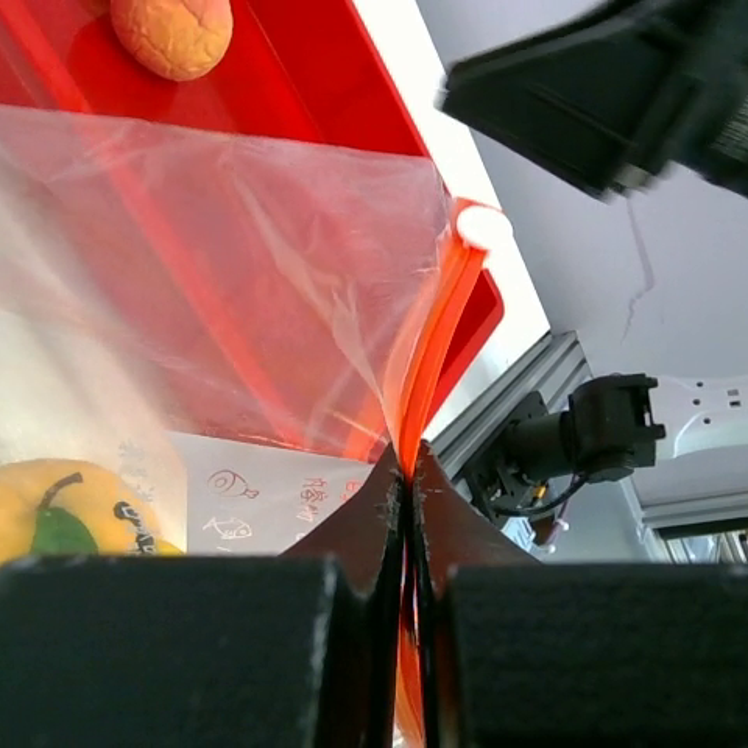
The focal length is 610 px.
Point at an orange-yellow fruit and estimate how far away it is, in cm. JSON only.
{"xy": [178, 38], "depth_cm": 35.4}
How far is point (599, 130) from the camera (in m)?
0.247
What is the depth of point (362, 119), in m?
0.486
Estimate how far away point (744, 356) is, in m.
0.781
